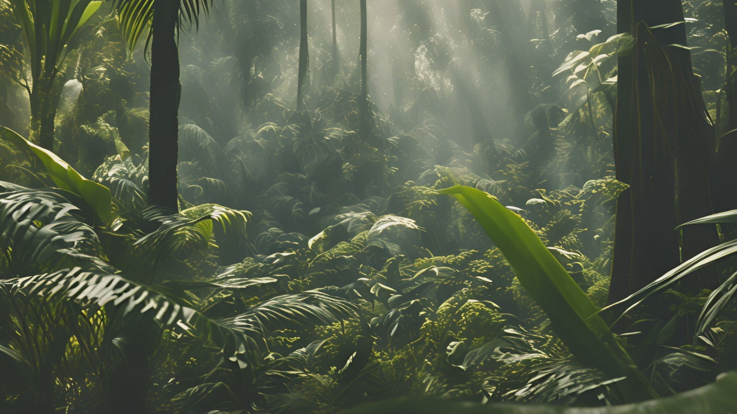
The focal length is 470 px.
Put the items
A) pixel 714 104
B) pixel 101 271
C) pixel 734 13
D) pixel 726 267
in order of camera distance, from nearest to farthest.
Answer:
pixel 101 271 → pixel 726 267 → pixel 734 13 → pixel 714 104

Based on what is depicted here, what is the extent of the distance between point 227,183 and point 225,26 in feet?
12.5

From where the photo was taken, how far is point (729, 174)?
2.29m

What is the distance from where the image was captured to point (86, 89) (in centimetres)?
579

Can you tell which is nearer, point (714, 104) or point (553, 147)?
point (714, 104)

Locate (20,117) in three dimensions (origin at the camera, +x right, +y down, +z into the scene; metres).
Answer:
(-3.75, -0.96, 5.06)

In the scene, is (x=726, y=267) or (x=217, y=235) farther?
(x=217, y=235)

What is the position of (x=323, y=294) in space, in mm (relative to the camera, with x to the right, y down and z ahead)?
(-213, 416, 2240)

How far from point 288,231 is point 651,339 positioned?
4.77 m

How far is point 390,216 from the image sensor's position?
3941 mm

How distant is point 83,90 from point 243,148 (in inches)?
93.2

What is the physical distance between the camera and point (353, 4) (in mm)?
10734

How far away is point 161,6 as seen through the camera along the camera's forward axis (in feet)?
7.46

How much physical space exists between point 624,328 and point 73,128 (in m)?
5.88

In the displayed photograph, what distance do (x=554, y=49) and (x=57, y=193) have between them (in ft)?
31.0

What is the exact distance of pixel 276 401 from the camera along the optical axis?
2113mm

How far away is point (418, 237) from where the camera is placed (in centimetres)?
479

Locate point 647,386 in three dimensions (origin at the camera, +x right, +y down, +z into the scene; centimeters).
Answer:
(76, 49, 129)

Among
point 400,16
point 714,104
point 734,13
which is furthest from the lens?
point 400,16

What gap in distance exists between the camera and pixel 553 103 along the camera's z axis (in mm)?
8820

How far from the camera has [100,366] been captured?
2.07 metres

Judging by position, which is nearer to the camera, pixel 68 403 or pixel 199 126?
pixel 68 403

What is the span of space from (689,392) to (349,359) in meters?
2.13
